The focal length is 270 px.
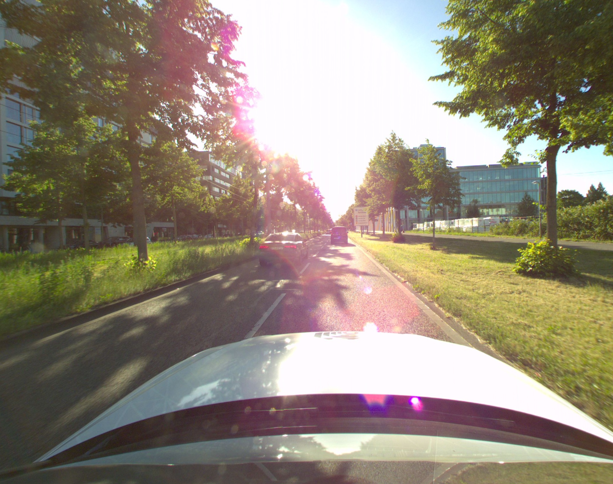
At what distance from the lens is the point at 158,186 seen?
26.7 metres

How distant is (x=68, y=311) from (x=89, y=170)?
18.0 metres

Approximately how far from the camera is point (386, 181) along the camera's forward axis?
2710cm

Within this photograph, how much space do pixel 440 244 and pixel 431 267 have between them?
41.1ft

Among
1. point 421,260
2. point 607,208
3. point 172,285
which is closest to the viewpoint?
point 172,285

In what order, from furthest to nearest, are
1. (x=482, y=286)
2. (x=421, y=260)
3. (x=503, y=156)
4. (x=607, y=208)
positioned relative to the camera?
(x=607, y=208), (x=421, y=260), (x=503, y=156), (x=482, y=286)

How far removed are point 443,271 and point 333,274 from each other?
3481 millimetres

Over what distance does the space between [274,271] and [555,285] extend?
8.22 meters

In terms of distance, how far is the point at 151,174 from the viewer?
91.9 feet

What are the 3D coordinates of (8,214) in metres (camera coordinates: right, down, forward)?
(-38.09, -3.70, 39.26)

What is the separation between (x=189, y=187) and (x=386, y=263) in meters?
25.9

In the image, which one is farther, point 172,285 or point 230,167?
point 230,167

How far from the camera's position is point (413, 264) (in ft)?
31.7

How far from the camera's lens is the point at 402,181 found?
24.5m

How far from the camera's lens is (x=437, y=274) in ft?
25.6

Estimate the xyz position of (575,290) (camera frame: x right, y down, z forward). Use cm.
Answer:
(598, 106, 557)

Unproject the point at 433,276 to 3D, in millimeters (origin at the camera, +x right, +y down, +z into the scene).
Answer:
(3587, 942, 7387)

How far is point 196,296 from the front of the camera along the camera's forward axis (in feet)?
22.1

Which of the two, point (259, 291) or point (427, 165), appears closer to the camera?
point (259, 291)

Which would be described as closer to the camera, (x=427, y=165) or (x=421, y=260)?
(x=421, y=260)

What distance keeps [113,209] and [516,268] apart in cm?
4272

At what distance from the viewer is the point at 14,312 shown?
4.84 meters

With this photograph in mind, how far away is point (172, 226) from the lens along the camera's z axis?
72.8m
